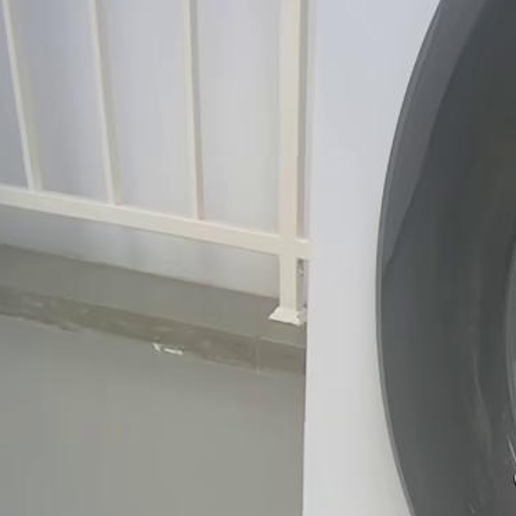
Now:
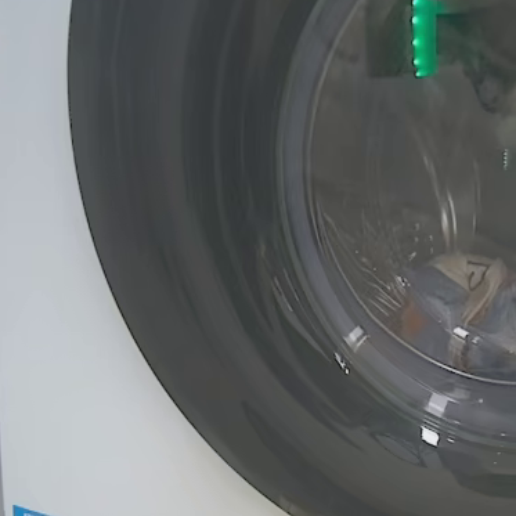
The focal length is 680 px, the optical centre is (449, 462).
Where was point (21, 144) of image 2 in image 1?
[322, 325]
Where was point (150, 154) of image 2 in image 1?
[423, 321]
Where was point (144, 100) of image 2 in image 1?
[419, 283]
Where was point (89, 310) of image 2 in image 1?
[370, 441]
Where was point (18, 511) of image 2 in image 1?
out of view
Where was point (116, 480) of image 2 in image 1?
out of view
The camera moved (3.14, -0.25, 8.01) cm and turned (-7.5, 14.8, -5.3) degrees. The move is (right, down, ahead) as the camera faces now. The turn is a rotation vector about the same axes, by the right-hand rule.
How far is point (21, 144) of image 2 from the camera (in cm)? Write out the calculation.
In image 1: (322, 325)
Lens distortion: too large to triangulate
Depth by eye ≈ 36.4 cm
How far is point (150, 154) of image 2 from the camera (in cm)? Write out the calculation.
In image 1: (423, 321)
Lens distortion: too large to triangulate
Depth by eye ≈ 33.3 cm
